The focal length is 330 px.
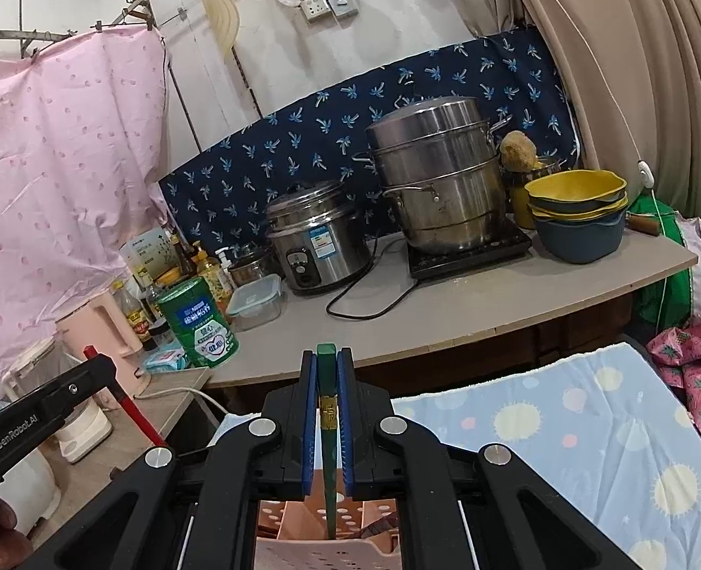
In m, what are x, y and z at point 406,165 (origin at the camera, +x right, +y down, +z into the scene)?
(0.116, -0.241, 0.648)

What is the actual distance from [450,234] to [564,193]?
306mm

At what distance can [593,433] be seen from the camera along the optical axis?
0.28m

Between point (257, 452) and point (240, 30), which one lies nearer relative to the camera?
point (257, 452)

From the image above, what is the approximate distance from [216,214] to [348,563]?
3.893 ft

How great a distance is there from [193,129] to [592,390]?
1411mm

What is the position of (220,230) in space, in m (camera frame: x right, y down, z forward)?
(-0.488, -0.206, 1.190)

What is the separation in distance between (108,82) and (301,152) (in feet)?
2.51

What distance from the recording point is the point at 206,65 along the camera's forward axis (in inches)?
38.92

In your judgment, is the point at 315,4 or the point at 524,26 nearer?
the point at 524,26

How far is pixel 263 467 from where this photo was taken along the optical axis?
0.222ft

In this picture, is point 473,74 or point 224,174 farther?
point 224,174

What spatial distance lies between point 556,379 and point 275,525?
38.9 cm

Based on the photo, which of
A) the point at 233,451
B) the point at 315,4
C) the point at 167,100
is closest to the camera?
the point at 233,451

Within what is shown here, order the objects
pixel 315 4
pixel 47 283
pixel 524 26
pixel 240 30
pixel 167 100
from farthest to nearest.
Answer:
pixel 167 100
pixel 240 30
pixel 315 4
pixel 524 26
pixel 47 283

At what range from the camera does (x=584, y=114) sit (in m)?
0.69

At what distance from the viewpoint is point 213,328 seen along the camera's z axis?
689 millimetres

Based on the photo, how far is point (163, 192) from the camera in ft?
3.69

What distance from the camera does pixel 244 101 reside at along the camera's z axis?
3.426ft

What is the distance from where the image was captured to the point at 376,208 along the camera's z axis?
107.3cm

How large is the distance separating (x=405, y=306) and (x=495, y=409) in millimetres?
319

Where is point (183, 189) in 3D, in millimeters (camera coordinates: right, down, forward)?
(-622, -359, 1110)

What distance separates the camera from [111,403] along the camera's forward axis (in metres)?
0.57
